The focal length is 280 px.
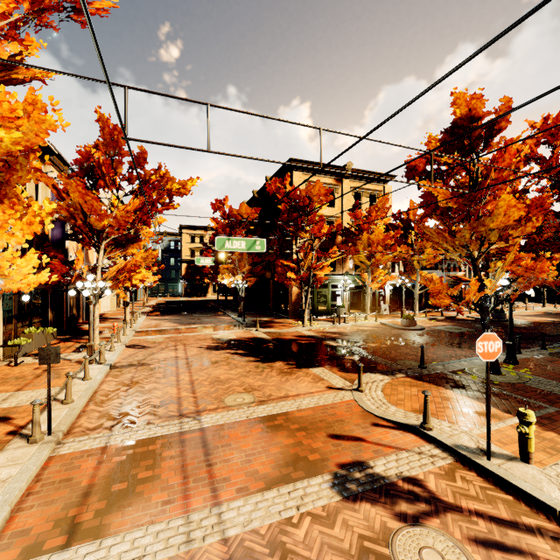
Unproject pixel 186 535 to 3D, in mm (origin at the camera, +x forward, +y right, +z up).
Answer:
(3932, -1308, -3581)

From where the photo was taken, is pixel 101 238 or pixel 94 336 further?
pixel 101 238

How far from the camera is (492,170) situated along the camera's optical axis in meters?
9.30

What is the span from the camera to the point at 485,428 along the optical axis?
6.45 meters

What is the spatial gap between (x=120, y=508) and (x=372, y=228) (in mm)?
23593

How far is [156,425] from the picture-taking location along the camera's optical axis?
690 centimetres

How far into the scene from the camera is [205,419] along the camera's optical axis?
7.20 m

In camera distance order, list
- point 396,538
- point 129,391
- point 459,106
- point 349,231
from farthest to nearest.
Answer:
point 349,231
point 459,106
point 129,391
point 396,538

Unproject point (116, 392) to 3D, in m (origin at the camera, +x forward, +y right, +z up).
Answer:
(9.00, -5.25, -3.61)

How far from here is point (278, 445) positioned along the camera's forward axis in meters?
6.04

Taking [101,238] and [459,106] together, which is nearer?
[459,106]

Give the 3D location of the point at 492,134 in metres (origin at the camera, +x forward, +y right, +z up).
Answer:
(10.45, 7.92, 5.43)

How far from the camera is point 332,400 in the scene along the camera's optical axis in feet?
27.2

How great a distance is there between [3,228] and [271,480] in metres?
5.86

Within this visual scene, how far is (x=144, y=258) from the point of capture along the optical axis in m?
22.7

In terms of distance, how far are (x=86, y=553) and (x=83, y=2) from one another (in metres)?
5.72

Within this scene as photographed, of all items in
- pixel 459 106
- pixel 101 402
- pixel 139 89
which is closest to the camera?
pixel 139 89

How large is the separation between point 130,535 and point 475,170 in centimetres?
1439

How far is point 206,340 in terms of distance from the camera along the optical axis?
16.6m

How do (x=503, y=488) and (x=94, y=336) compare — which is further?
(x=94, y=336)

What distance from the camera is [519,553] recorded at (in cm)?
365

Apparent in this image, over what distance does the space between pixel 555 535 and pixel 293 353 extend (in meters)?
10.1

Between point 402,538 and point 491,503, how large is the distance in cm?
180
